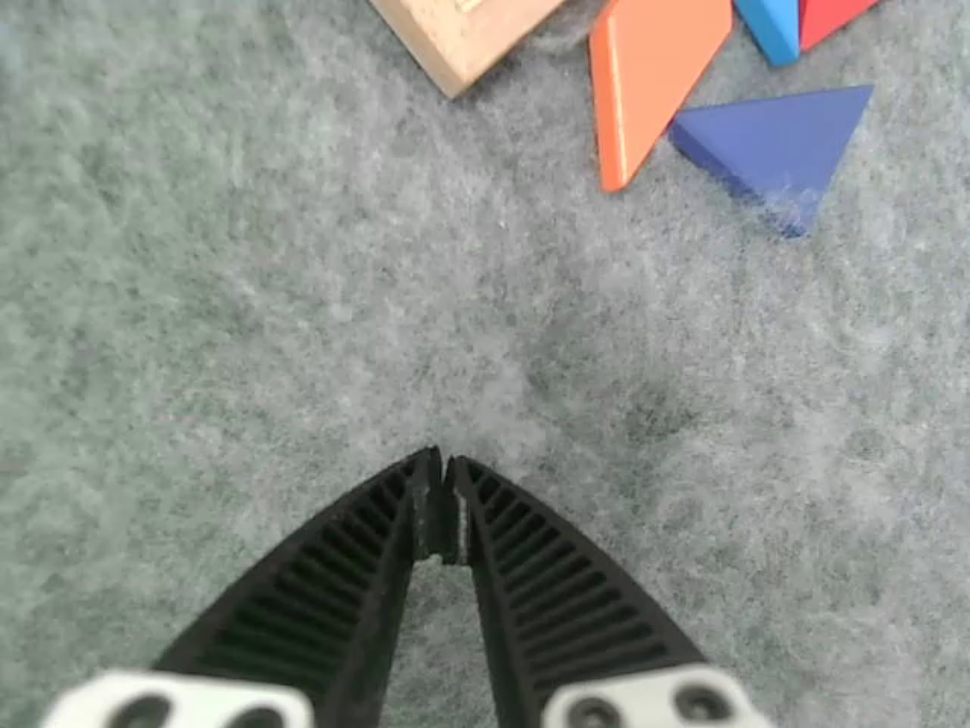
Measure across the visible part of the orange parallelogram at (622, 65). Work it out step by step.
Actual size ~ 2.4 cm
Edge pixels: (588, 42), (681, 105)
Size in pixels = sqrt((681 - 588)**2 + (105 - 42)**2) = 112 px
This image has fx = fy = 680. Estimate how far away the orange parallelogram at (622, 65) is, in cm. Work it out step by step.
Depth = focal length * actual size / size in pixels = 680 * 2.4 / 112 = 14.6 cm
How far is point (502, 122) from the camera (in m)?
0.140
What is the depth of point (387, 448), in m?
0.131
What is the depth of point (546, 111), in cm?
14.4
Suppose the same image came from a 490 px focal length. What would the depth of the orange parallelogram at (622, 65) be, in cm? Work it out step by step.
Depth = focal length * actual size / size in pixels = 490 * 2.4 / 112 = 10.5 cm
